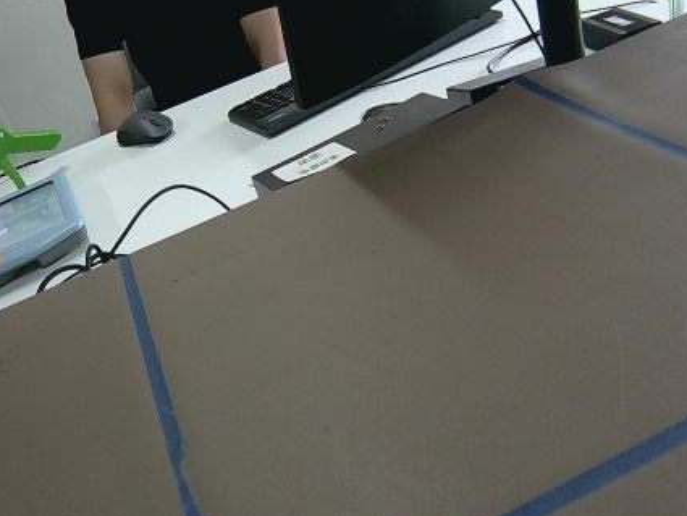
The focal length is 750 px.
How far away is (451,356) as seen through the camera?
0.432m

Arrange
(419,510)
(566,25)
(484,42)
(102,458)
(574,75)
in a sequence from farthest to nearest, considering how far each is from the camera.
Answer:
(484,42)
(566,25)
(574,75)
(102,458)
(419,510)

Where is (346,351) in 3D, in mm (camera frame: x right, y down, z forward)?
(2, 57, 457)

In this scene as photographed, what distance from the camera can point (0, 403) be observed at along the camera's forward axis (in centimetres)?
50.2

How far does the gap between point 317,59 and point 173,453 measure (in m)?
0.415

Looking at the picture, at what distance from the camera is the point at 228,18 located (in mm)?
1436

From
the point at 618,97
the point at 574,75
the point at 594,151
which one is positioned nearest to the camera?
the point at 594,151

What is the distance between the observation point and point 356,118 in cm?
102.8

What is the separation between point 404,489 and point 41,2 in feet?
7.527

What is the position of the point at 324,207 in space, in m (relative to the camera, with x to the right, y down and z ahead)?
(-0.016, -0.042, 0.619)

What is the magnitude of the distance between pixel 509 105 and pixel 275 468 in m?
0.430

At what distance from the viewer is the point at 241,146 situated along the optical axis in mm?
1055

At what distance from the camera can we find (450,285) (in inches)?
19.21

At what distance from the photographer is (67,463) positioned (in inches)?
17.08

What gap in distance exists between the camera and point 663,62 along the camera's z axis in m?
0.681

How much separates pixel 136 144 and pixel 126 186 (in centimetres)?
15.7

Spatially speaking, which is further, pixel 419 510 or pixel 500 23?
pixel 500 23

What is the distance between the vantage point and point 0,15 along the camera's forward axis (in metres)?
2.205

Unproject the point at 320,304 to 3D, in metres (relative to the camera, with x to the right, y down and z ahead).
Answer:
(-0.016, 0.032, 0.506)

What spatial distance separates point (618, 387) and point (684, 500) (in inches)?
2.77

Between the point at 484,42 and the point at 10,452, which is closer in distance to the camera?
the point at 10,452

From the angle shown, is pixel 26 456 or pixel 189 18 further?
pixel 189 18

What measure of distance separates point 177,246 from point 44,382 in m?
0.167
